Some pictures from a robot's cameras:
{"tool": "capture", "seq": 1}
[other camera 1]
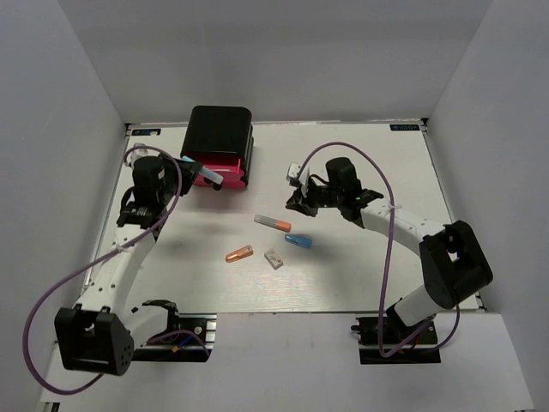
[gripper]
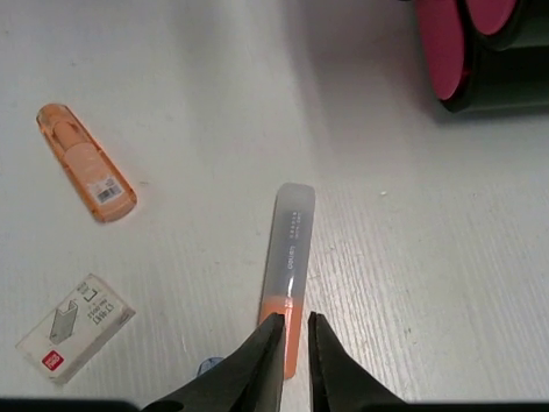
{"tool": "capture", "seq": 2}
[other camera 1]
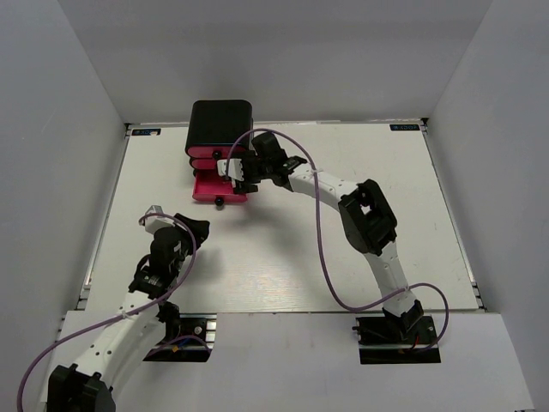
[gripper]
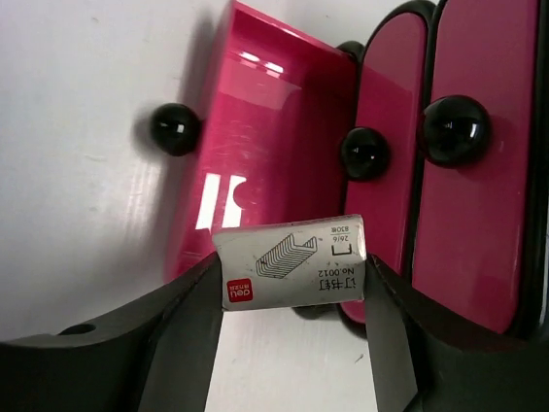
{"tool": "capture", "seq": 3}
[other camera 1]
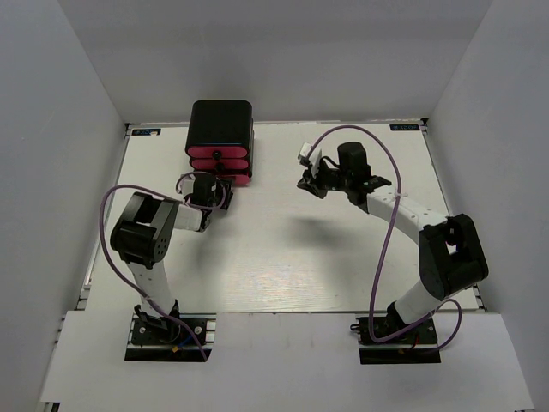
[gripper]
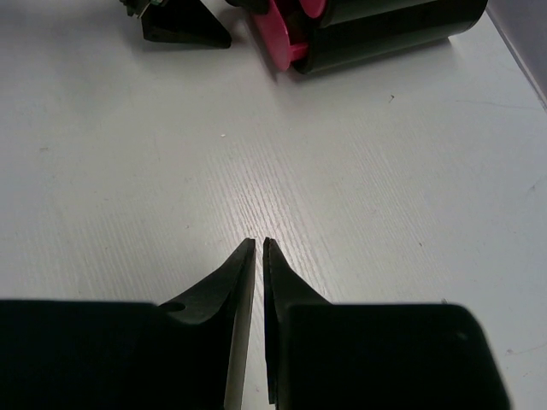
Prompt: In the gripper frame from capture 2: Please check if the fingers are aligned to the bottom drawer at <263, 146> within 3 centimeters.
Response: nope

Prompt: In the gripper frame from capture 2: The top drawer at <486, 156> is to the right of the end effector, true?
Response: yep

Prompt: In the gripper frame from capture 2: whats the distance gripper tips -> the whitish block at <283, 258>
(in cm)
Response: 1.6

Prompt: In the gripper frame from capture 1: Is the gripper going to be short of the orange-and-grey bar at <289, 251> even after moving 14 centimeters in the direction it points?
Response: nope

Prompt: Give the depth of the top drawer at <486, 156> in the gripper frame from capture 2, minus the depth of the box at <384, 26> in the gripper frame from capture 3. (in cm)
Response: -14.6

